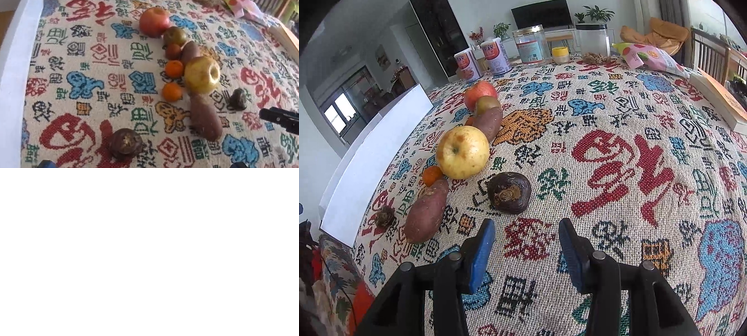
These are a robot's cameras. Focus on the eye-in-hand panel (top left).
Distance (the yellow apple at (202,75), the red apple at (154,21)): 16.1 cm
the red apple at (154,21) est. width: 6.5 cm
the red apple at (154,21) camera depth: 41.1 cm
